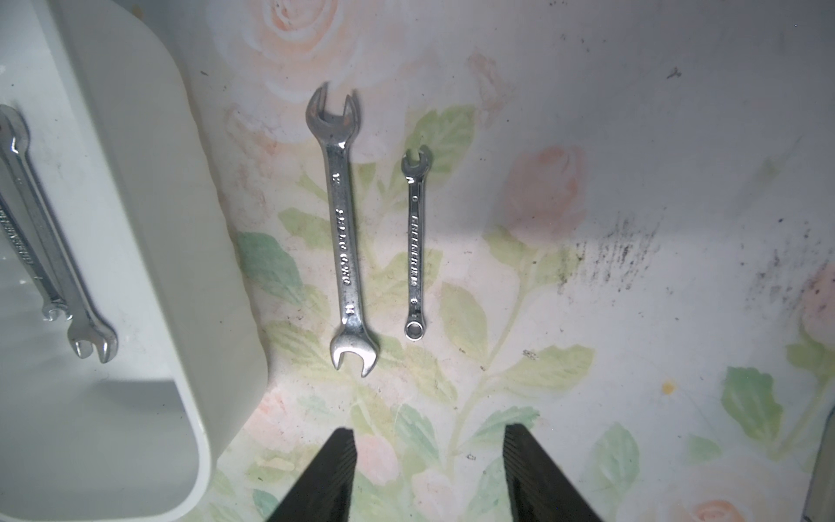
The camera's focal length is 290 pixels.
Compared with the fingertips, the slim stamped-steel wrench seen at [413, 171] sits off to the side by 0.5 cm to the left.
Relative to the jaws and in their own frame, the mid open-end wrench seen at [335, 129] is 4.6 cm to the left, 8.0 cm up and 10.4 cm forward.
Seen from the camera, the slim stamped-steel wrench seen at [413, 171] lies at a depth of 15.6 cm.
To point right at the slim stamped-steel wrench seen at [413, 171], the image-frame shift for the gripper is up.
